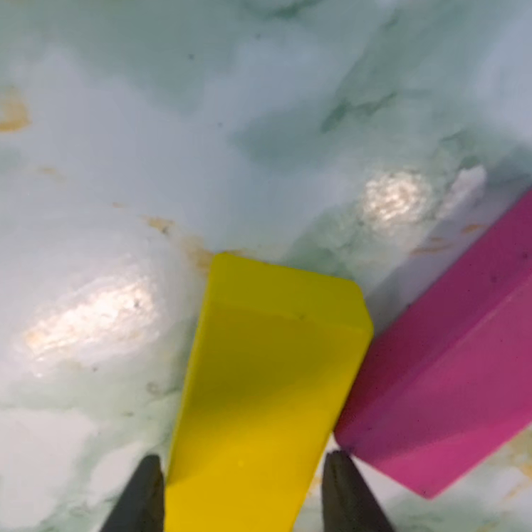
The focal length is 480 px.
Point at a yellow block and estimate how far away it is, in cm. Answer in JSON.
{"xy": [282, 339], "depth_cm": 8.5}
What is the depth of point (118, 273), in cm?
9.6
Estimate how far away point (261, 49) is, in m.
0.078
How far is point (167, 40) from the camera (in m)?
0.077
